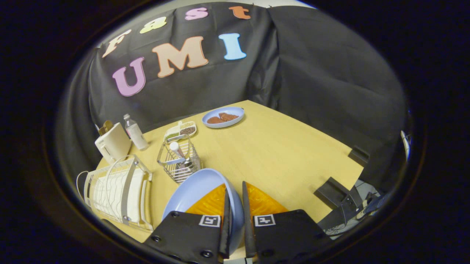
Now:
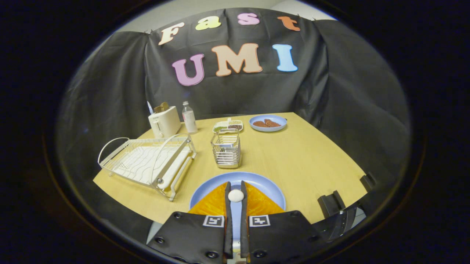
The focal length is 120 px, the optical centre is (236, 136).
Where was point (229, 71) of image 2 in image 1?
[172, 70]
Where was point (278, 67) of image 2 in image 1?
[225, 57]
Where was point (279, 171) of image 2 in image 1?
[254, 171]
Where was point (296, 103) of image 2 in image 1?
[249, 90]
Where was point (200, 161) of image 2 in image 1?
[159, 183]
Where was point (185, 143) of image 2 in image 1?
[133, 166]
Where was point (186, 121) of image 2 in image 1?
[132, 137]
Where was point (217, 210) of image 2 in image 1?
on the gripper
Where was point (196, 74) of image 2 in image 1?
[137, 80]
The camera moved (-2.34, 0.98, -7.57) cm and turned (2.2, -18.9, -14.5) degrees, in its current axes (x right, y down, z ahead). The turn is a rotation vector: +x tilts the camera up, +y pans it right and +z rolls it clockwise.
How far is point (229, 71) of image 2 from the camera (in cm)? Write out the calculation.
In image 1: (172, 70)
Lens distortion: too large to triangulate
Estimated depth ≈ 78.8 cm
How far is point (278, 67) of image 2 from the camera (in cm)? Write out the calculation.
In image 1: (225, 57)
Lens distortion: too large to triangulate
Estimated depth ≈ 73.5 cm
